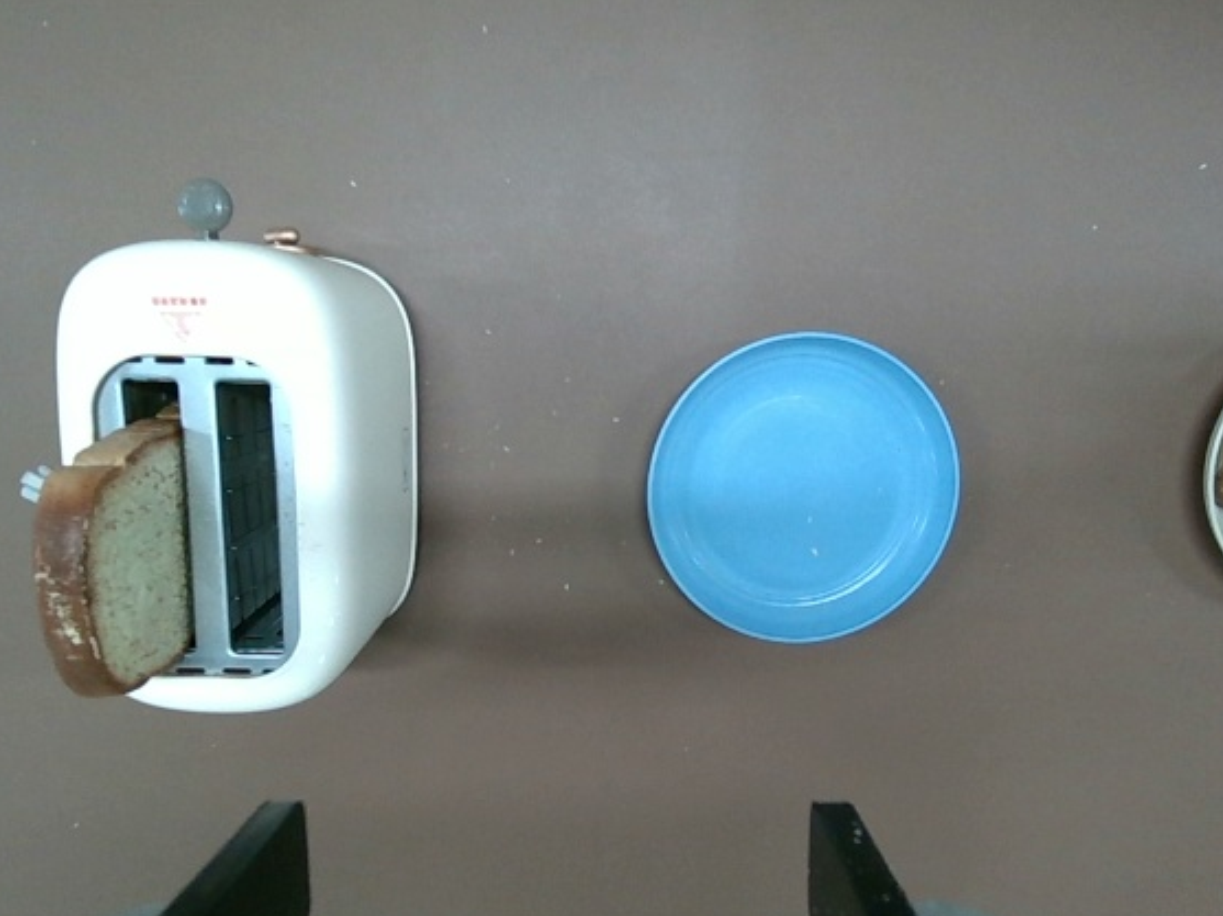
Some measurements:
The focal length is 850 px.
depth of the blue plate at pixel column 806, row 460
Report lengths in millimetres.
550
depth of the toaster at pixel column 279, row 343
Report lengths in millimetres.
377
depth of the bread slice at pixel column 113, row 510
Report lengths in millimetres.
333
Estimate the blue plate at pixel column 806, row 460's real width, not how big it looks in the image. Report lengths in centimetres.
19.8
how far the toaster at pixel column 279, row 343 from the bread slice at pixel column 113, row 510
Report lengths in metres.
0.099
